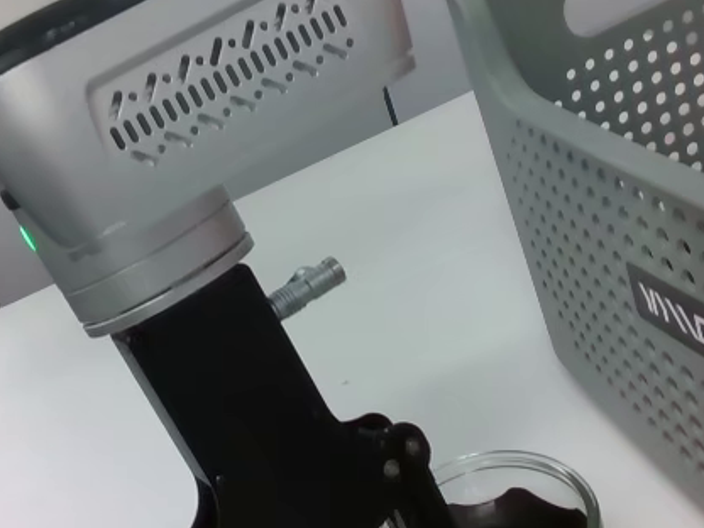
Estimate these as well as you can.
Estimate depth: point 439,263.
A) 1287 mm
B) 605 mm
B
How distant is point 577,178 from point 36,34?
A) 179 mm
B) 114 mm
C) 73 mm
A
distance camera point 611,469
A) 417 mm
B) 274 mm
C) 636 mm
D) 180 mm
A
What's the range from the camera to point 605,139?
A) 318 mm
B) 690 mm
A
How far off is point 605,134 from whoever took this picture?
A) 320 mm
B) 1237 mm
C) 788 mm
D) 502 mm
A
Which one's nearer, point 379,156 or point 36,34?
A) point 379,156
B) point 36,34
B
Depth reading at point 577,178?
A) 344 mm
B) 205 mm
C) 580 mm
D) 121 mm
A
